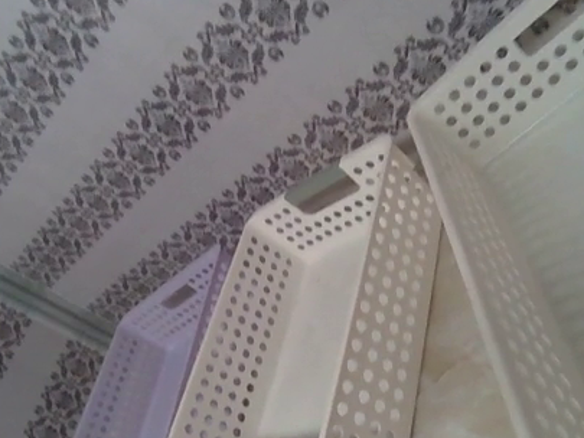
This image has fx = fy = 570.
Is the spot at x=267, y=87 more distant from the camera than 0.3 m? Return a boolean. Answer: True
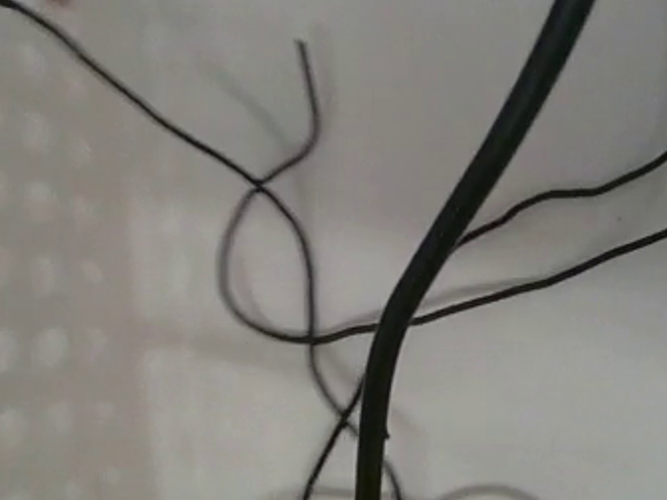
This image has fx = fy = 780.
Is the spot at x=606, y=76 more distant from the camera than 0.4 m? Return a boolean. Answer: False
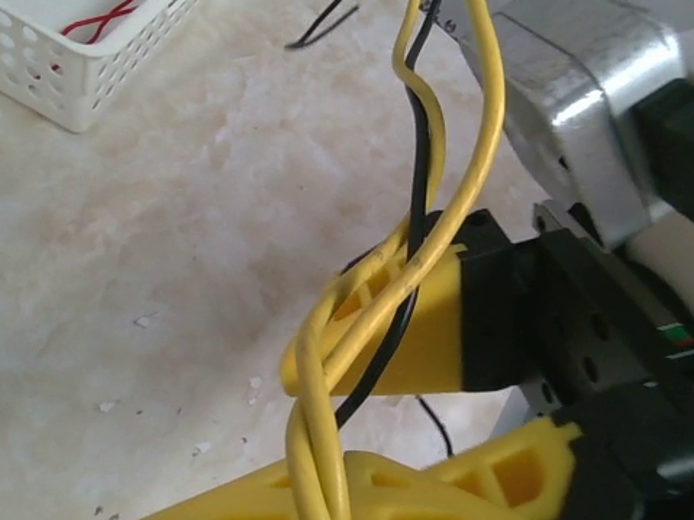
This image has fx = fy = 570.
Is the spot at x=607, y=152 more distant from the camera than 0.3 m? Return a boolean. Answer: False
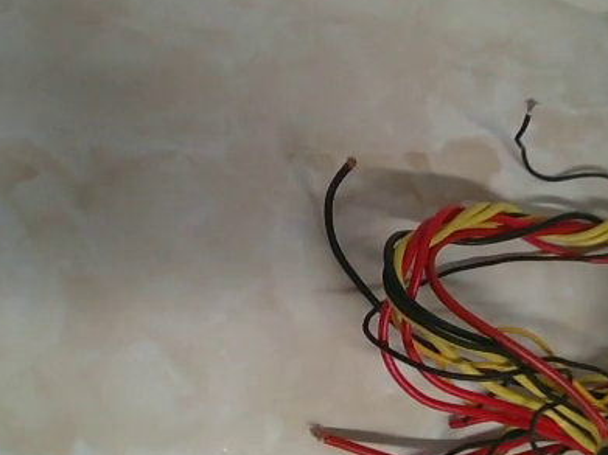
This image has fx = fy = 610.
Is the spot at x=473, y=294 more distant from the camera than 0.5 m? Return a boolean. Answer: False
